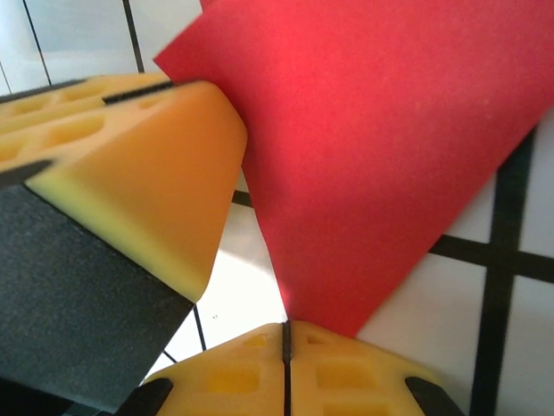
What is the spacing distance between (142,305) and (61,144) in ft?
0.102

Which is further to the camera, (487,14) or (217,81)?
(217,81)

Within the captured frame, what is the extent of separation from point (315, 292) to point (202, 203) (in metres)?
0.034

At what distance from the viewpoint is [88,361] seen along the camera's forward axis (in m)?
0.063

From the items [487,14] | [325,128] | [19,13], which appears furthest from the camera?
[19,13]

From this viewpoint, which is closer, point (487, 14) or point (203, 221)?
point (487, 14)

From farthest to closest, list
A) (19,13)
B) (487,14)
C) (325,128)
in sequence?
1. (19,13)
2. (325,128)
3. (487,14)

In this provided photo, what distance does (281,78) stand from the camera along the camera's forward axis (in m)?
0.065

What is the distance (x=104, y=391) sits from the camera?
0.068 metres

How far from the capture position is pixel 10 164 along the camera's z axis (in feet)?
0.171

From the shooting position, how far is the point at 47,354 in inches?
2.33

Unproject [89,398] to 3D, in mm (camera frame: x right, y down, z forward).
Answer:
(-36, 37, 68)

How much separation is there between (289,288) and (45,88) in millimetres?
78

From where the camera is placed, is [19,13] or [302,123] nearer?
[302,123]

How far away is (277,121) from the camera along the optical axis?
0.226 ft

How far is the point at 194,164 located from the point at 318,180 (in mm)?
23

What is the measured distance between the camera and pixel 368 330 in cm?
7.5

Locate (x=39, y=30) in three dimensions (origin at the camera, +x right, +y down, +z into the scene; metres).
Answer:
(-0.108, -0.080, 0.160)

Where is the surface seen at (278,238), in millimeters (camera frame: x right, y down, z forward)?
(0, 7, 83)

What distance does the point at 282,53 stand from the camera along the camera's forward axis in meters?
0.063

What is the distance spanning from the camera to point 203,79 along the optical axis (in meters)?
0.071

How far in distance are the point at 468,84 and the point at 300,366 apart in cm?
5.4

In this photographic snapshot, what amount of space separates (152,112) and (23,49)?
0.183 meters
